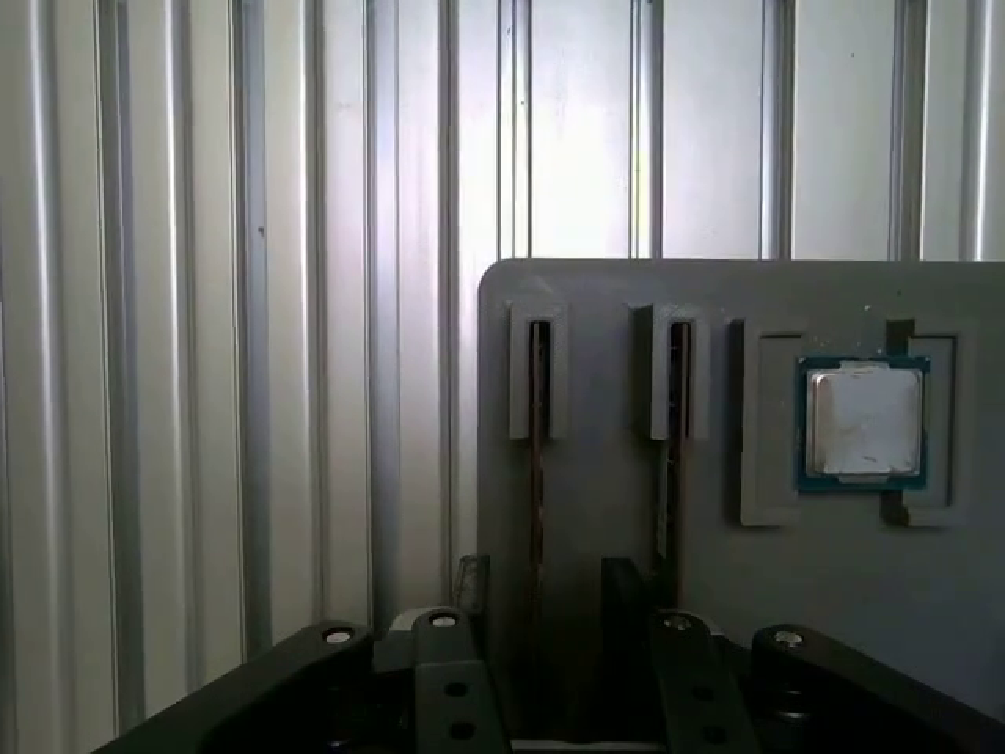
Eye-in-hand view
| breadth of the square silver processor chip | 0.032 m |
